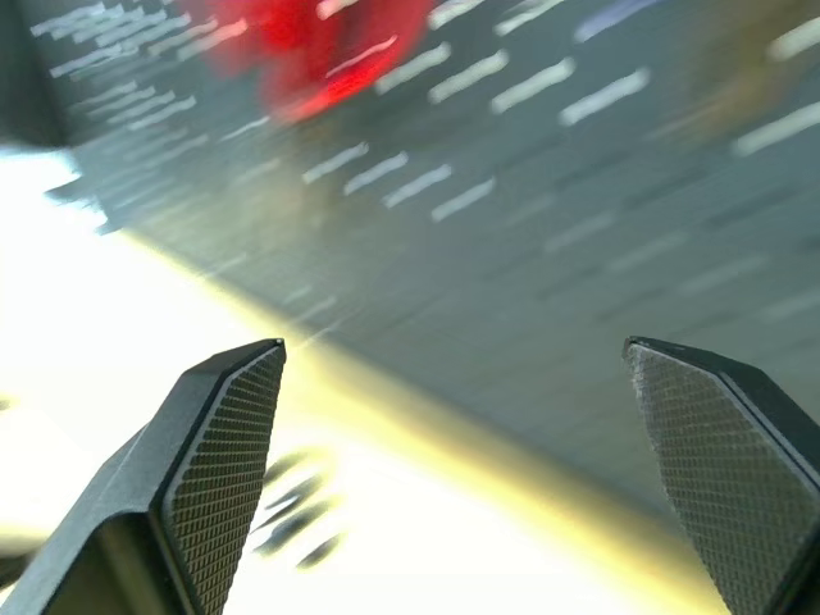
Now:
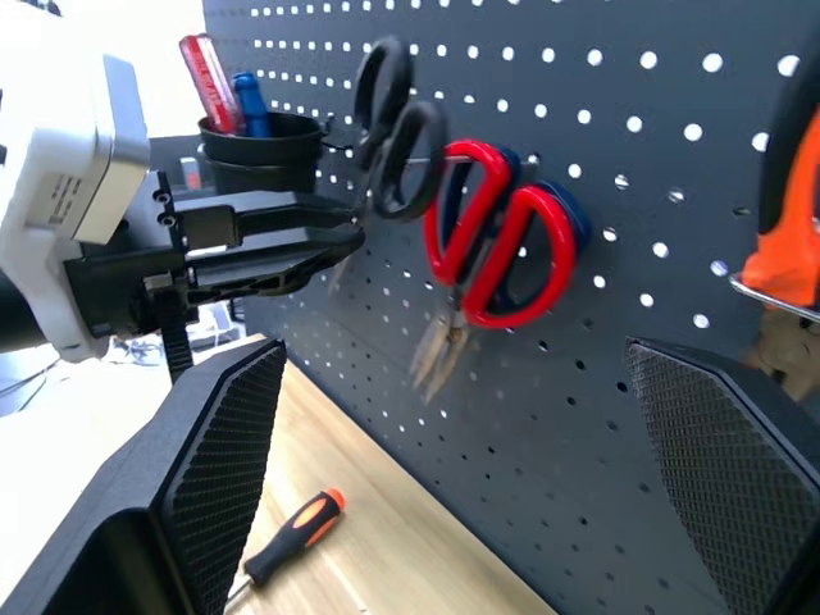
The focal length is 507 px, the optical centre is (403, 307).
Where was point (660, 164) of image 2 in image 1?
out of view
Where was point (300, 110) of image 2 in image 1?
out of view
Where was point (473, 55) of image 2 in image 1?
out of view
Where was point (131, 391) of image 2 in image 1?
out of view
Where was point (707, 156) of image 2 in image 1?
out of view
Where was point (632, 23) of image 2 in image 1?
out of view
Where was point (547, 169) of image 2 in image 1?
out of view
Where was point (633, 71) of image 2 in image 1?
out of view
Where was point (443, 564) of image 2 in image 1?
[358, 448]
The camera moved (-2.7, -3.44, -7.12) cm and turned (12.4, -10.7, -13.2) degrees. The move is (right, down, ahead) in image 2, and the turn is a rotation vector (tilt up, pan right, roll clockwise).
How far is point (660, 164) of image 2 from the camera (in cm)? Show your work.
Match in image 1: out of view, so can't triangulate
Estimated depth ≈ 19.6 cm
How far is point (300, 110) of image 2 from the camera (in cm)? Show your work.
Match in image 1: out of view, so can't triangulate
Estimated depth ≈ 39.6 cm
